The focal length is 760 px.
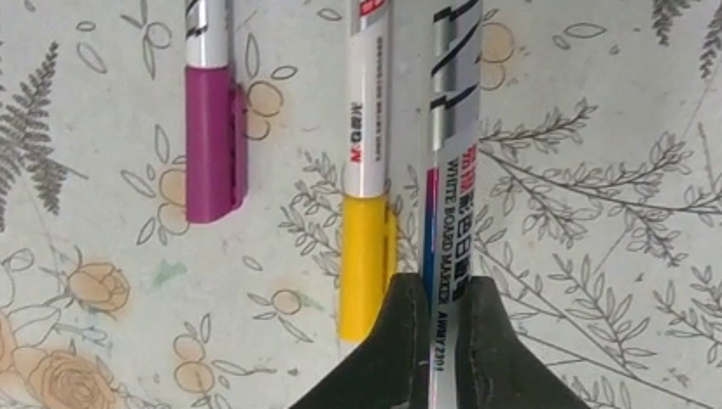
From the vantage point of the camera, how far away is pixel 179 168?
21.3 cm

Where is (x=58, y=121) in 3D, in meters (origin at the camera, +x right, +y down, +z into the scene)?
(-0.082, -0.023, 0.217)

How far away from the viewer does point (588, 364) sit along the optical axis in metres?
0.203

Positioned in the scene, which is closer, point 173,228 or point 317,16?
point 317,16

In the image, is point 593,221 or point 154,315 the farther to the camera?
point 154,315

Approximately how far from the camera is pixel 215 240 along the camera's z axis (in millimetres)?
218

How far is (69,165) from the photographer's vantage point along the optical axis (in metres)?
0.221

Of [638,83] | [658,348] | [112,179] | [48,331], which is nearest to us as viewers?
[638,83]

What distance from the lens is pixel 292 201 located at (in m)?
0.208

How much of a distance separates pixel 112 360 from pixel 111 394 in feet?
0.041

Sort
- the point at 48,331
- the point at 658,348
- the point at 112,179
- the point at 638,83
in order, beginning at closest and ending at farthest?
1. the point at 638,83
2. the point at 658,348
3. the point at 112,179
4. the point at 48,331

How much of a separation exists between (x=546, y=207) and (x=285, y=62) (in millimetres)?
76

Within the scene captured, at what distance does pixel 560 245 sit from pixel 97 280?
13.5cm

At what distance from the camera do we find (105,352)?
0.791 feet

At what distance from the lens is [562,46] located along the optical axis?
0.177 m

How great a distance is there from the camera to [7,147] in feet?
0.735

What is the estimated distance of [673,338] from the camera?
0.195 meters

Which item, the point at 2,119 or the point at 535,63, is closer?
the point at 535,63

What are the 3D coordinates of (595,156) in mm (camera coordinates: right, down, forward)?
(59, -12, 184)

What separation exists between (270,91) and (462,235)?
8.3cm

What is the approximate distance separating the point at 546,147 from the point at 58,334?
159mm

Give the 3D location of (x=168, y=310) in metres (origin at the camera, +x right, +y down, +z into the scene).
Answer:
(-0.055, 0.031, 0.230)

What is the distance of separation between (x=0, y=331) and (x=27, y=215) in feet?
0.140
